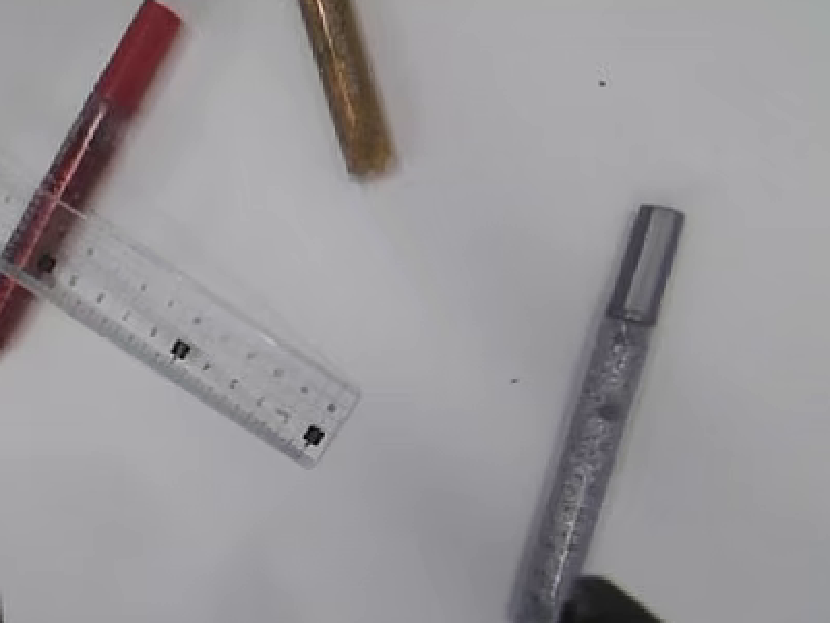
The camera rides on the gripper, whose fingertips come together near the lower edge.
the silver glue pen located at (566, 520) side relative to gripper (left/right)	Right
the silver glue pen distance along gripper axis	15 cm
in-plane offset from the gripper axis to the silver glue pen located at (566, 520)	9 cm right / 8 cm down
